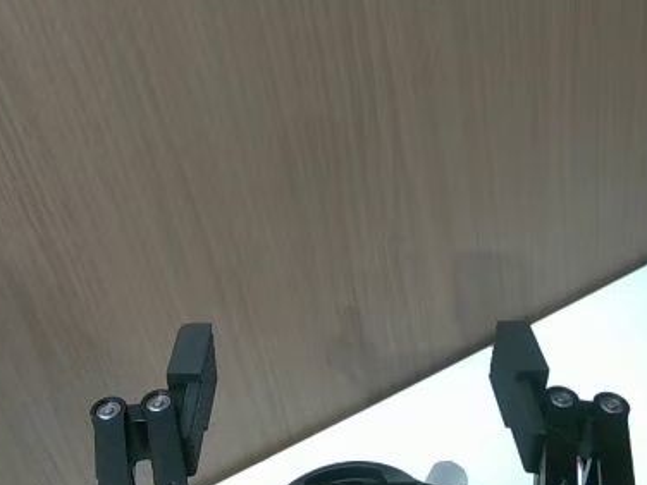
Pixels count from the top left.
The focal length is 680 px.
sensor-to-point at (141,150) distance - 12.5 in
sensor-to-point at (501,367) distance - 6.8 in
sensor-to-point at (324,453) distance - 16.4 in
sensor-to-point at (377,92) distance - 14.1 in
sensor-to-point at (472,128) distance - 15.6 in
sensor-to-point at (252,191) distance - 13.8 in
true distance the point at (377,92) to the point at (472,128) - 2.8 in
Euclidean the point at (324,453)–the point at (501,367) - 10.5 in
